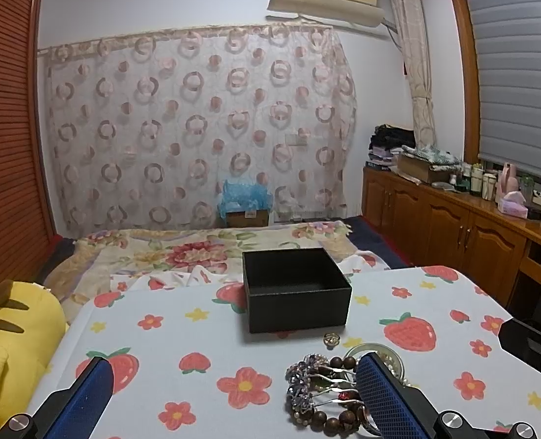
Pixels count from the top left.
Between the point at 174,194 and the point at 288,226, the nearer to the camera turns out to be the point at 288,226.
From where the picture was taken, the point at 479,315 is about 0.38 m away.
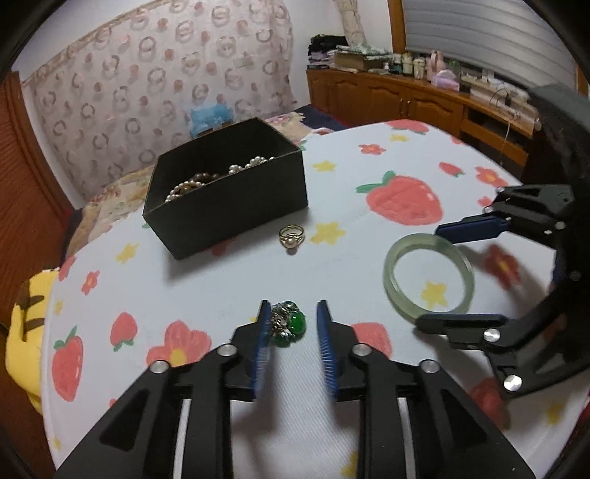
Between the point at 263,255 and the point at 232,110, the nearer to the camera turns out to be the point at 263,255.
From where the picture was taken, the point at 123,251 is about 0.20 m away.
